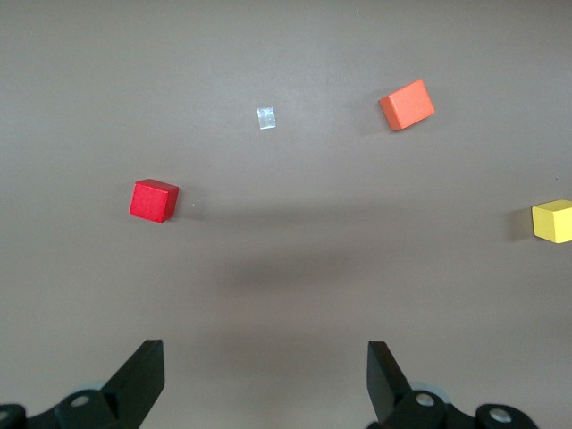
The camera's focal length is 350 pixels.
- What is the full left/right, up/down, forward/back move of the jaws toward the red block at pixel x=154, y=201?
- left: 18.0 cm; up: 5.7 cm; forward: 32.9 cm
- Estimate the straight-line distance from the gripper tips to the orange-red cube at pixel x=406, y=106.
- 40.6 cm
